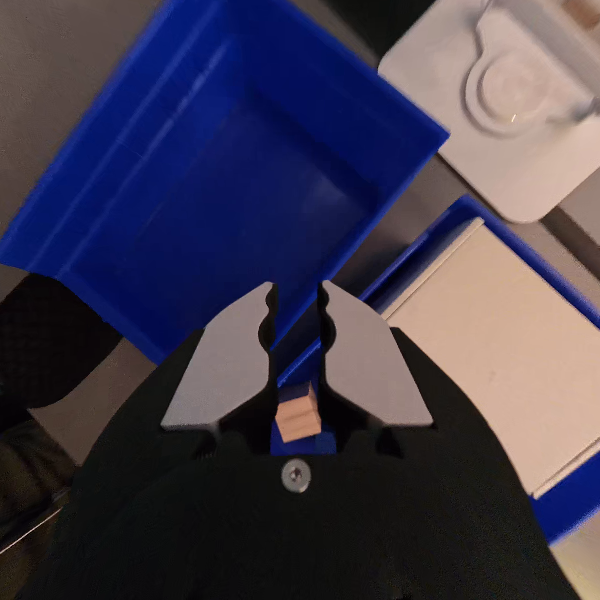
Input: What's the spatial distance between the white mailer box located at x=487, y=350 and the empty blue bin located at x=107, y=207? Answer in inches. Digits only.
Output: 13.2
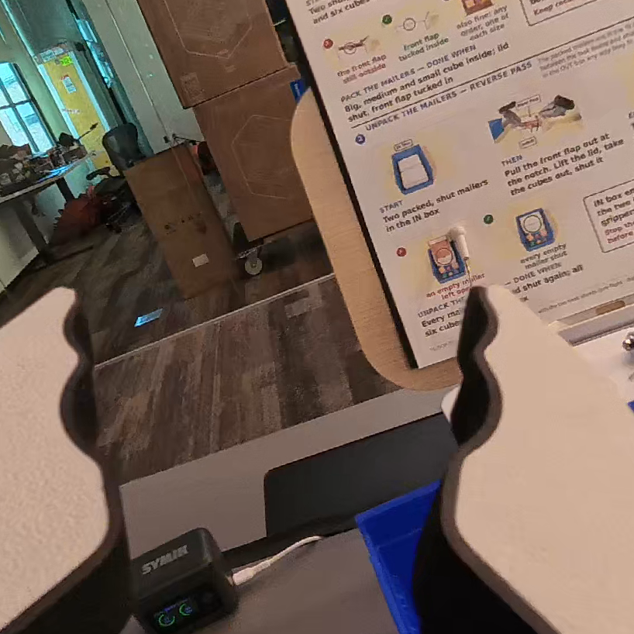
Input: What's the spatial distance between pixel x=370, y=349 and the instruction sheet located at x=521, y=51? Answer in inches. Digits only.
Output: 8.9
